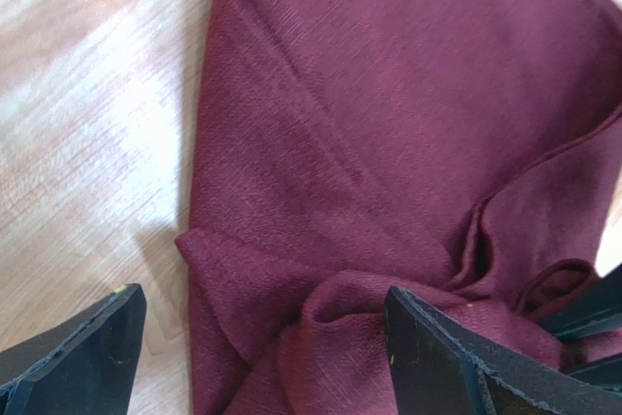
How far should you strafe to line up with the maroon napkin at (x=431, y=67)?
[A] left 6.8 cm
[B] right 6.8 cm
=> B
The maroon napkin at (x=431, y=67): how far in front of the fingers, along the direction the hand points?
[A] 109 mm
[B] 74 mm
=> A
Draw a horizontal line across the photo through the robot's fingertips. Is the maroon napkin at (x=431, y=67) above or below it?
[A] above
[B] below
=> A
